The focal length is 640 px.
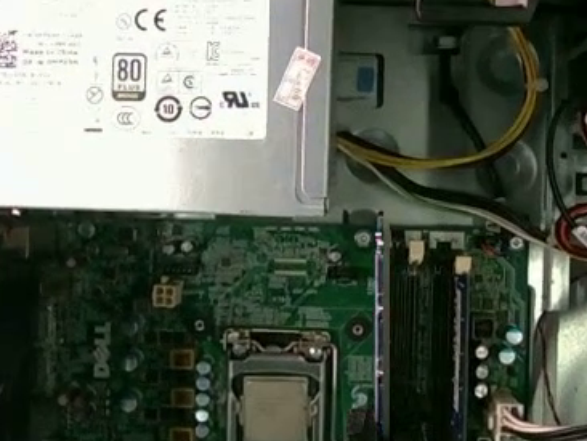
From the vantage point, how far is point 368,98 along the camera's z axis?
1.016 feet

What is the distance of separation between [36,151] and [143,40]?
0.129 ft

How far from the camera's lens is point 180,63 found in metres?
0.162

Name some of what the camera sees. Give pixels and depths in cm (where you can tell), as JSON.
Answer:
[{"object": "ram", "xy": [382, 323]}, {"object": "grey power supply", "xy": [92, 48], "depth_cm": 16.4}, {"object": "processor socket", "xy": [275, 409], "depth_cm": 30.2}]

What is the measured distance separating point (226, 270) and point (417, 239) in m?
0.091

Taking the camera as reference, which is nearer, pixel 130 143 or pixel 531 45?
pixel 130 143

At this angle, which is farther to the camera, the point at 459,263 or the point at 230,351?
the point at 230,351

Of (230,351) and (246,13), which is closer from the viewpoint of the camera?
(246,13)

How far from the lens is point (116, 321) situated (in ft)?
1.025

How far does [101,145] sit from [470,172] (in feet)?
0.638

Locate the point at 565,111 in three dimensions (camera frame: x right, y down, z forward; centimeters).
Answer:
(13.1, -5.2, 29.5)

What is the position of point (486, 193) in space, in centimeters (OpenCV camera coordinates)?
(9.4, -1.3, 30.3)

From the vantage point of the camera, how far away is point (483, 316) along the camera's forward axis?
298mm

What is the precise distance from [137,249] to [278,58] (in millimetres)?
175

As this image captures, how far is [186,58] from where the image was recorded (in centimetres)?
16.2

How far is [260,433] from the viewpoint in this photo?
0.996 feet

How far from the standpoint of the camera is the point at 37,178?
167mm

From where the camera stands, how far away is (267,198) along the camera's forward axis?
162 millimetres
